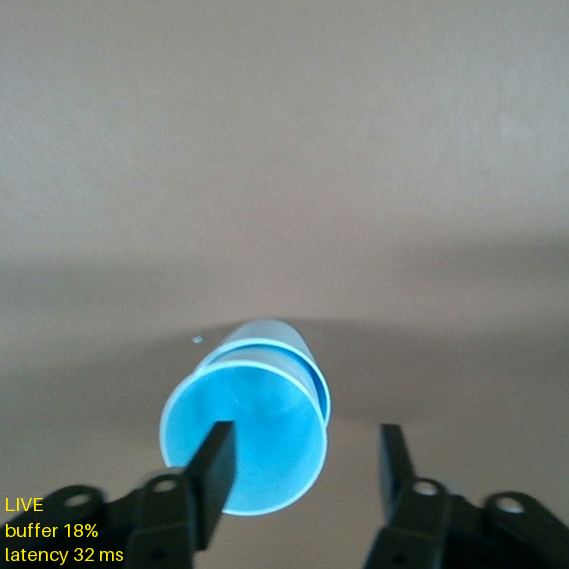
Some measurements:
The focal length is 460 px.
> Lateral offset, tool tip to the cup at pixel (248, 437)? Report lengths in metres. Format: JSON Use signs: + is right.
{"right_m": -0.042}
